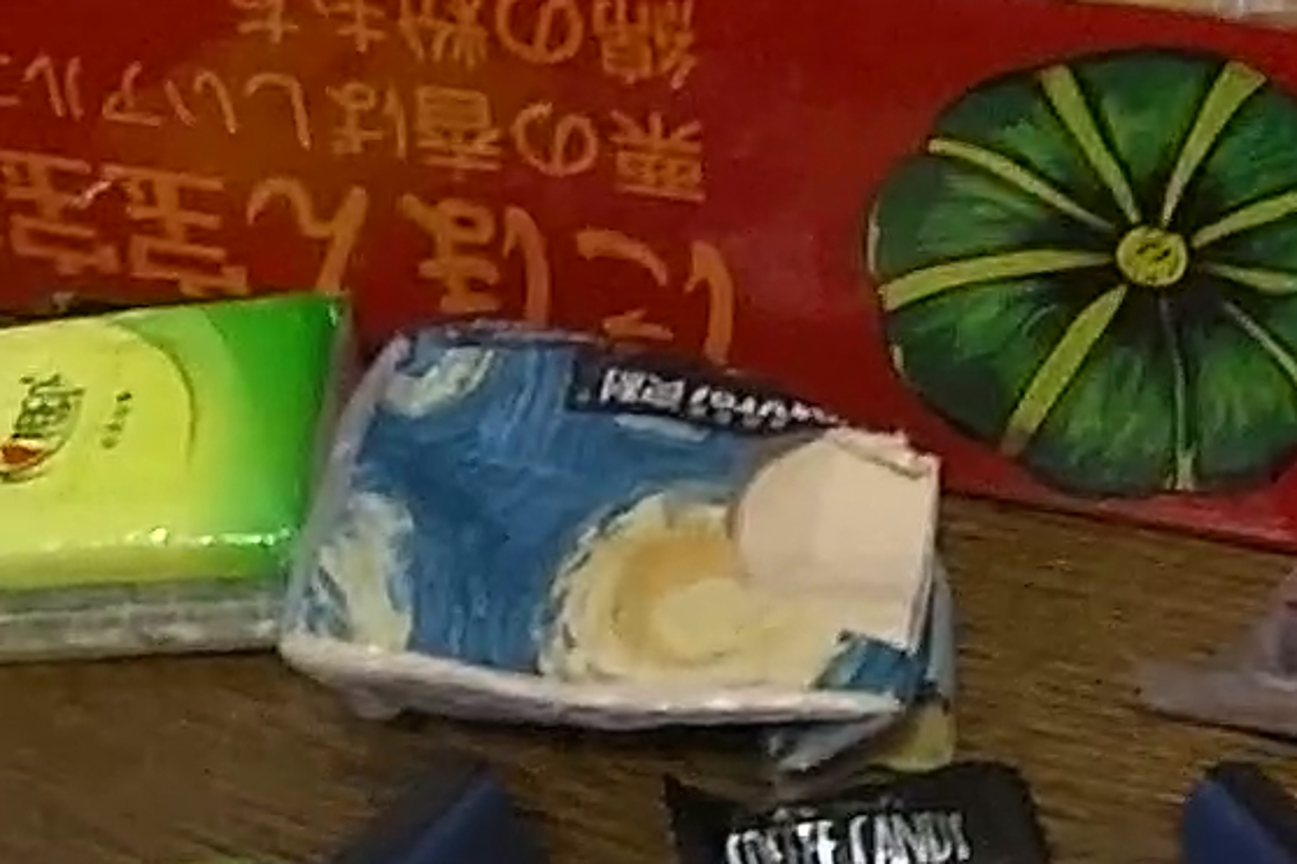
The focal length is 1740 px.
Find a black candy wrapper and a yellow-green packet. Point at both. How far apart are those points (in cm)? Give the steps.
Black candy wrapper: pixel (867, 846), depth ≈ 16.2 cm
Yellow-green packet: pixel (52, 490), depth ≈ 18.3 cm
Offset in the image plane ≈ 9.8 cm
Depth offset = 18.3 − 16.2 = 2.1 cm
Distance = √(offset in the image plane² + depth offset²) = √(9.8² + 2.1²) = 10.0 cm
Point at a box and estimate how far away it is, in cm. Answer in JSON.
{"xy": [1177, 268], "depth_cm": 18.4}
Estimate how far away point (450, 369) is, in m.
0.196
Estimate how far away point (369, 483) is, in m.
0.181
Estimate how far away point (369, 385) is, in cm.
19.6
